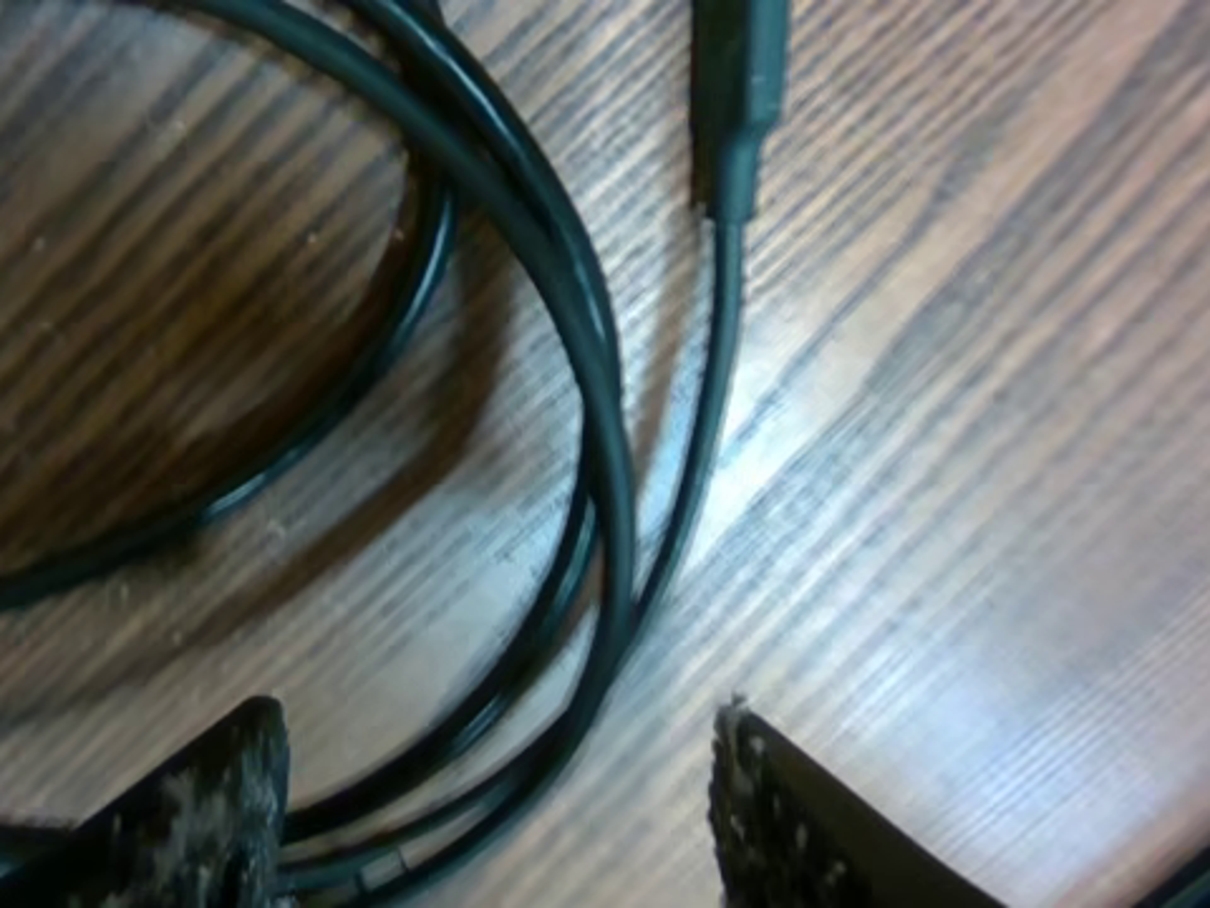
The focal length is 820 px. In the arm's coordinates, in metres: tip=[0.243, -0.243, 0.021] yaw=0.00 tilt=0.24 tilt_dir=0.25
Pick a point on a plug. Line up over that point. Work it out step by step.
Plug: pixel (742, 117)
Where the gripper would land: (457, 601)
Offset right in the image: about 0.033 m
Offset up in the image: about 0.068 m
Image right, in the arm's axes = (cos(yaw), sin(yaw)) = (cos(0.00), sin(0.00)) = (1.000, 0.000)
Image up, in the arm's axes = (-sin(yaw), cos(yaw)) = (0.000, 1.000)
Move = offset right * image right + offset up * image up = 0.033 * (1.000, 0.000) + 0.068 * (0.000, 1.000) = (0.033, 0.068) m
Target = tip + move = (0.243, -0.243) + (0.033, 0.068) = (0.276, -0.175) m
Distance to move = sqrt(0.033^2 + 0.068^2) = 0.076 m
Lined up to begin with (within 0.02 m)? 0.076 >= 0.02, so no
